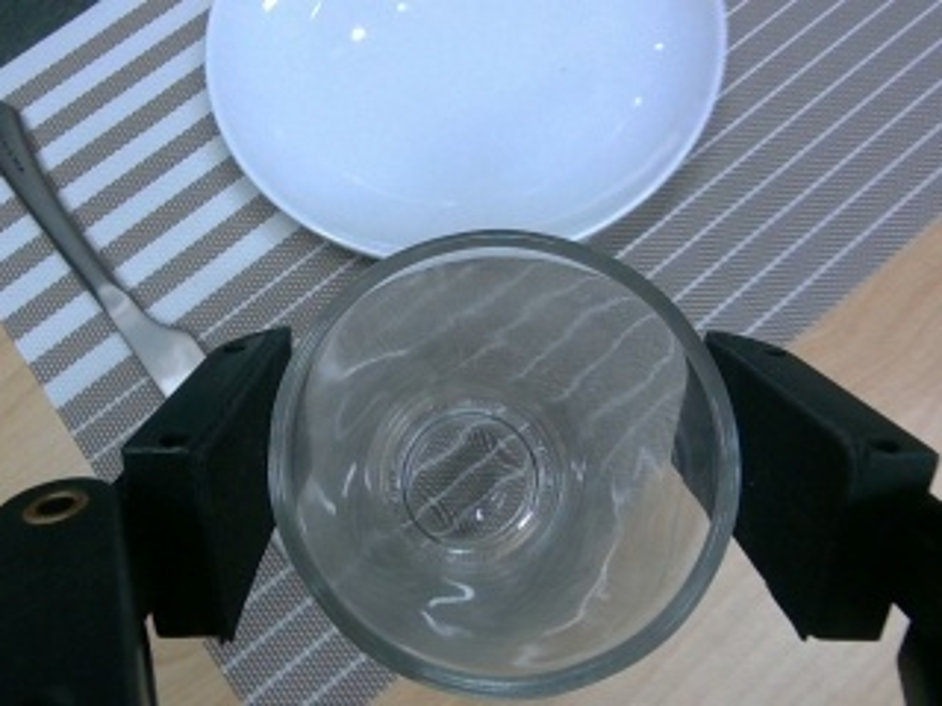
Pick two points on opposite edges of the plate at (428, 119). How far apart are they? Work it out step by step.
Actual span: about 17.9 cm
Edge pixels: (219, 127), (702, 127)
Span in the image = 702 - 219 = 483 px
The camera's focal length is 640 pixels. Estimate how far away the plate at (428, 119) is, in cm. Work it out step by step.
Depth = focal length * actual span / span in the image = 640 * 17.9 / 483 = 23.7 cm
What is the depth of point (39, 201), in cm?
25.4
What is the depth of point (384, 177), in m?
0.24
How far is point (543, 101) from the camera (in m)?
0.25
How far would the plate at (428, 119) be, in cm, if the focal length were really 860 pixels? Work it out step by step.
Depth = focal length * actual span / span in the image = 860 * 17.9 / 483 = 31.9 cm
